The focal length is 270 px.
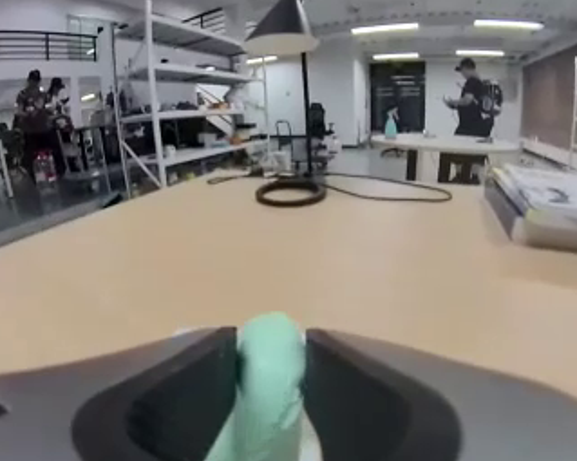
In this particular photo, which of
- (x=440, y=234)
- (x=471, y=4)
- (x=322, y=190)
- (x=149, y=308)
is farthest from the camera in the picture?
(x=471, y=4)

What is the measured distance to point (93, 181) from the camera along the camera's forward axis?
253.3 centimetres

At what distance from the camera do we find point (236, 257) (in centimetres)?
35.3

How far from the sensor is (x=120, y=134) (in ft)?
7.65

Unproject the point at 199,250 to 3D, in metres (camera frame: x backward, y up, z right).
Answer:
(-0.371, -0.030, -0.124)

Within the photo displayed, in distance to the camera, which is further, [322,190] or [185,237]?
[322,190]

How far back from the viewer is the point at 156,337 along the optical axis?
22.2 centimetres

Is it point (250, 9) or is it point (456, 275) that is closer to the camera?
point (456, 275)

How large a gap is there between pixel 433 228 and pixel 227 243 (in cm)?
31.5

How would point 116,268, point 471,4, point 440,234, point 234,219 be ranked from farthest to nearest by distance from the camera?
1. point 471,4
2. point 234,219
3. point 440,234
4. point 116,268

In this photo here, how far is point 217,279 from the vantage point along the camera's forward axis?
0.31 m

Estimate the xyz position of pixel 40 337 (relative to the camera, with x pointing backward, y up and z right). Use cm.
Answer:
(-20.1, -11.2, -23.6)

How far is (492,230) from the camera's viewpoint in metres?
0.38

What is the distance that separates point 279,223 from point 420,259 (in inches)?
8.80

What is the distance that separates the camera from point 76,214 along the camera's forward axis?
214.0 cm

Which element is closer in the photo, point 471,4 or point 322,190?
point 322,190

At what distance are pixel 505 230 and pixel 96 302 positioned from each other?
564 mm

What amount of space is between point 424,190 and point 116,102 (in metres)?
2.83

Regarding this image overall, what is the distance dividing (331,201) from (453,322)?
34.8 cm

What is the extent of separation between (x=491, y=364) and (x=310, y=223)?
31.7 centimetres

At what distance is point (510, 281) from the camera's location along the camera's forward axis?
0.27 m

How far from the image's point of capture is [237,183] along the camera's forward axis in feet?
2.24

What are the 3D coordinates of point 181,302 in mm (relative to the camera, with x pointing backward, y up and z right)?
(-270, -77, -109)
